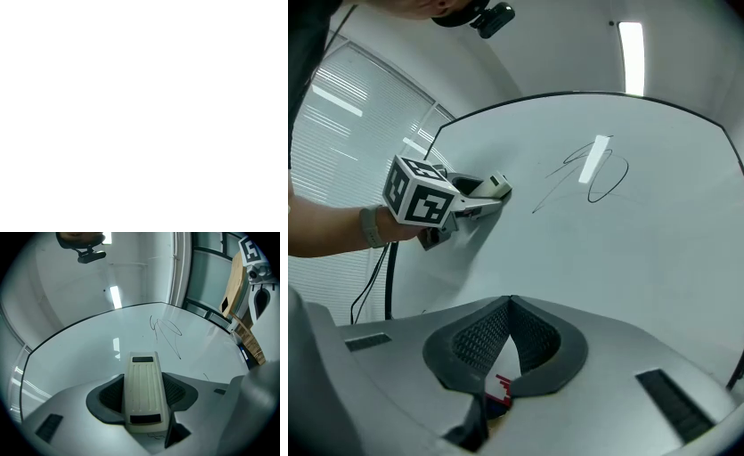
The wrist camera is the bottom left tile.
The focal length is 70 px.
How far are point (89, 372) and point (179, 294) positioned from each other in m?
2.47

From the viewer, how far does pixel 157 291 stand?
1818mm

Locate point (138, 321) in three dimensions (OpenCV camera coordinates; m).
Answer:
(-0.008, -0.088, 0.262)

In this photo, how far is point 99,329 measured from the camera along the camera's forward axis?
0.21m

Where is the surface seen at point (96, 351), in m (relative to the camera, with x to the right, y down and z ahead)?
(-0.107, 0.022, 0.145)

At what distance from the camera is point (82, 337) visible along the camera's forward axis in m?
0.18

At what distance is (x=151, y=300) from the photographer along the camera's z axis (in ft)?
7.33

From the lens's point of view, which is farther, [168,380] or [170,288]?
[170,288]

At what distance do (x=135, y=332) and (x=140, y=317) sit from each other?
0.404ft

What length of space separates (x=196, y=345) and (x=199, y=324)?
26.0 centimetres

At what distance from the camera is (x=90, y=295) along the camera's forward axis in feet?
4.28

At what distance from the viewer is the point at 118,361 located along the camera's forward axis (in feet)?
0.44

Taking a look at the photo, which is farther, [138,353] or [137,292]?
[137,292]

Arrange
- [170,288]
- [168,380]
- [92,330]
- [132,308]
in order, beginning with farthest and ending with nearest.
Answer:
[170,288] > [132,308] > [92,330] > [168,380]

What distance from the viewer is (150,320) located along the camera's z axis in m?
0.28

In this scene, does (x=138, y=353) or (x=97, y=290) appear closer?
(x=138, y=353)

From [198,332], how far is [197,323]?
138 millimetres

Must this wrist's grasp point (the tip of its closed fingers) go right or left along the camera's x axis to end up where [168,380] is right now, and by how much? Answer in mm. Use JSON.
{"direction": "right", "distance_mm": 26}

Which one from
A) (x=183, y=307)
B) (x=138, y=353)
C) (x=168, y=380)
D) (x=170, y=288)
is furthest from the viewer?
(x=183, y=307)

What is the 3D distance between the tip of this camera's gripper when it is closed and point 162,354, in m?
0.07

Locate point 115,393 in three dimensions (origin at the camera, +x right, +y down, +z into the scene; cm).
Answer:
(-2.8, 6.0, 6.4)

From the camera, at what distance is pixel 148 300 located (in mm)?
2324

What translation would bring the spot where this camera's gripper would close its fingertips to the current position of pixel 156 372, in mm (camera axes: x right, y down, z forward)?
(14, -13, -24)

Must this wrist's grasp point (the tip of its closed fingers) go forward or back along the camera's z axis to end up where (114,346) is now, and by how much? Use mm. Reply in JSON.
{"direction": "forward", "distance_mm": 51}

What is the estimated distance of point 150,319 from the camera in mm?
285

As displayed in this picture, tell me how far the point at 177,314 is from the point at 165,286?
1906 mm

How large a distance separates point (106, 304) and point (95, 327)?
207.9 cm
